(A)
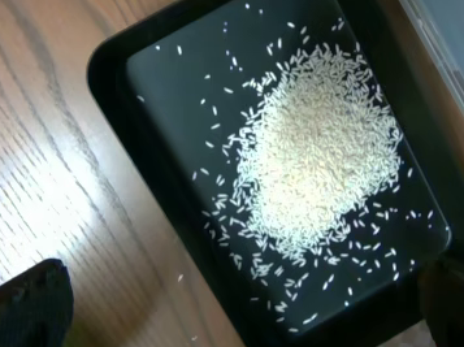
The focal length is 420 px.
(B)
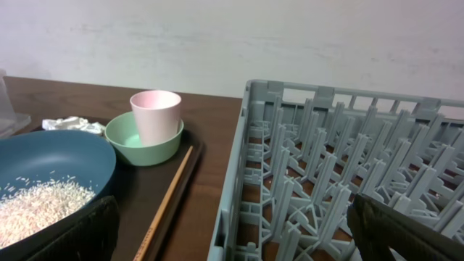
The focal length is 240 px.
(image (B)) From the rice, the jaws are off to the right as seen in the photo.
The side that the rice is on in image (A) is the right.
